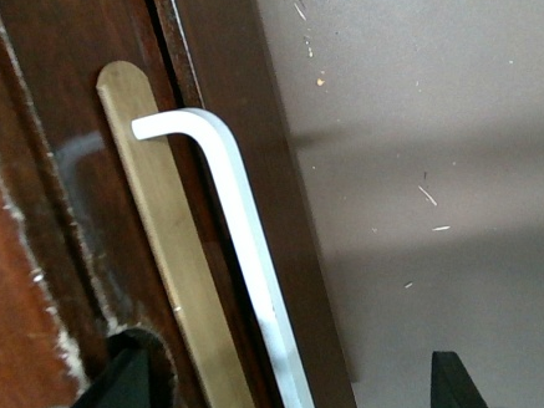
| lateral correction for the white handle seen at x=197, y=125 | left |
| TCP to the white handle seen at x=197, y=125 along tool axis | 0.005m |
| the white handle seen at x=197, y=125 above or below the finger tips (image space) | above |
